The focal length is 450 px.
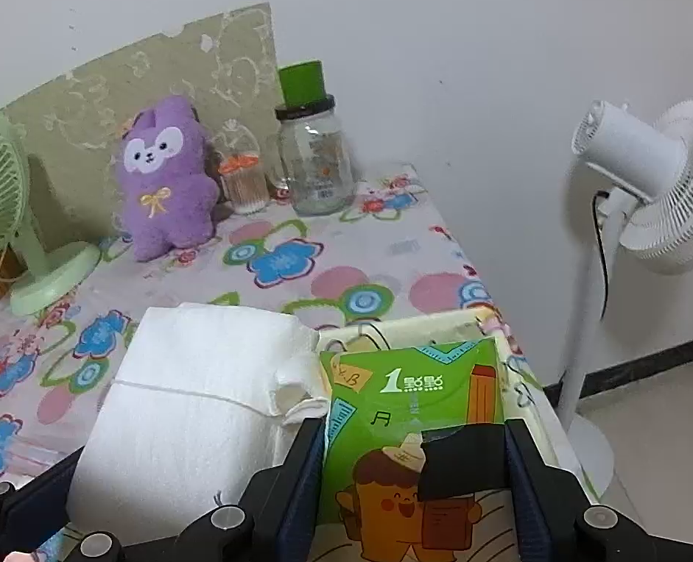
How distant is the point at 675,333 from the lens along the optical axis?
37.53 inches

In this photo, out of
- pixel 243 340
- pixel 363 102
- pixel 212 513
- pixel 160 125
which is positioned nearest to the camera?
pixel 212 513

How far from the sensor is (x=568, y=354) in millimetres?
936

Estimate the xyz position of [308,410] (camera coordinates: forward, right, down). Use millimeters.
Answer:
(123, -11, 36)

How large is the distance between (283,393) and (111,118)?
2.127 ft

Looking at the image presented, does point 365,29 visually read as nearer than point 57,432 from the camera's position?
No

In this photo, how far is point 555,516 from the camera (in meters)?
0.069

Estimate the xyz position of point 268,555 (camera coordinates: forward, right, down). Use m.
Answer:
(0.069, -0.015, 0.048)

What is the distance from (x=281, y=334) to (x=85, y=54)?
25.90 inches

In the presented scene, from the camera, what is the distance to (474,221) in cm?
74.1

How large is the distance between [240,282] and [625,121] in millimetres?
525

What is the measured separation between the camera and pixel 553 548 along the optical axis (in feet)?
0.202

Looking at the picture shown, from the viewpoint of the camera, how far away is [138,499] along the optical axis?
0.109 m

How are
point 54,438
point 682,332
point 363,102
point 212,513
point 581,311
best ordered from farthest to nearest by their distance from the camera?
point 682,332 → point 581,311 → point 363,102 → point 54,438 → point 212,513

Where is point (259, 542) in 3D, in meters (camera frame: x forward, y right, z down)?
(0.070, -0.017, 0.046)

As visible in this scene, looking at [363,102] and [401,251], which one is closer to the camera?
[401,251]

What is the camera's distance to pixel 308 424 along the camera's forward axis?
4.36 inches

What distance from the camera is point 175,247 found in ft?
1.864

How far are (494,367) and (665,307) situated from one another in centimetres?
106.9

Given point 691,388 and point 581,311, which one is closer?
point 581,311

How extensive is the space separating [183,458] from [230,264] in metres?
0.403

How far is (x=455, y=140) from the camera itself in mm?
666

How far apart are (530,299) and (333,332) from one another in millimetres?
728
